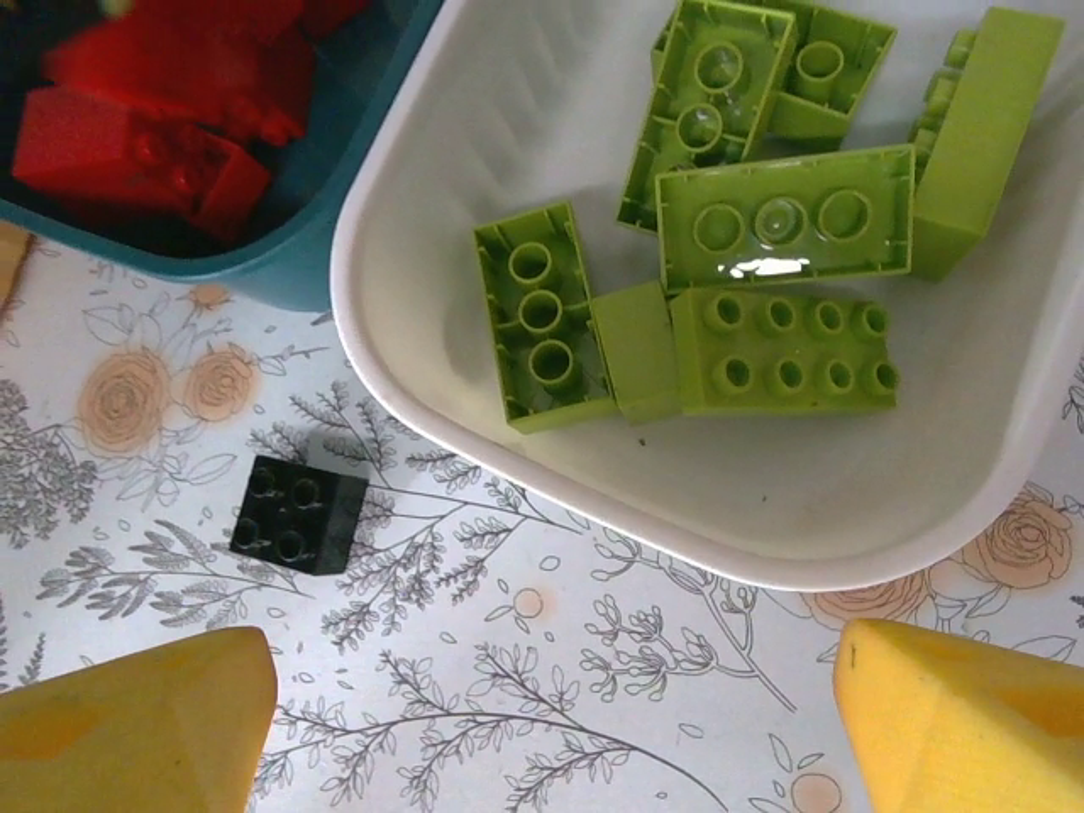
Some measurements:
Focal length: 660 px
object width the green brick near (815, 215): 3 centimeters
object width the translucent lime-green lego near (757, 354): 3 centimeters
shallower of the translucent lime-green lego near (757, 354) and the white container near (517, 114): the translucent lime-green lego
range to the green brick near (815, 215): 17 centimeters
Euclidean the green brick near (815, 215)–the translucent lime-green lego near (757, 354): 4 centimeters
